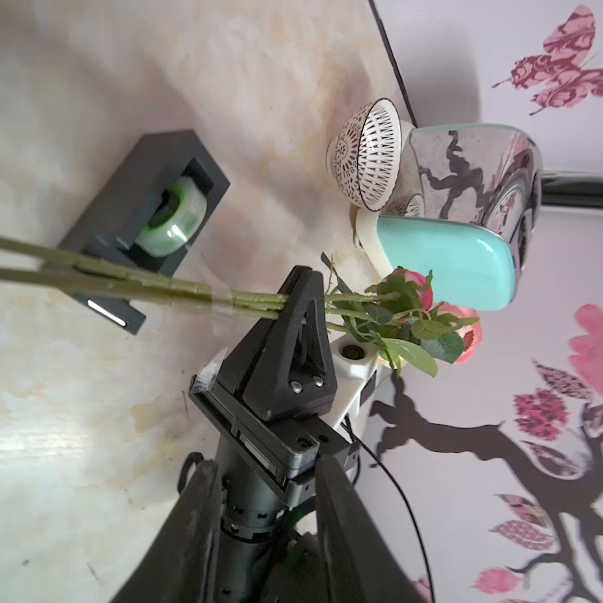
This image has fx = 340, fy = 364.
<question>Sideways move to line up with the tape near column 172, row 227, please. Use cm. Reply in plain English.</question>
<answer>Best guess: 5.3 centimetres to the left.</answer>
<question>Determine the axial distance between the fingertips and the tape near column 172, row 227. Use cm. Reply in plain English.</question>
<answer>That'd be 12.8 centimetres.</answer>
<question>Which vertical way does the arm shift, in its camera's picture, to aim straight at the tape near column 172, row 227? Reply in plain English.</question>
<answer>Camera frame says up.</answer>
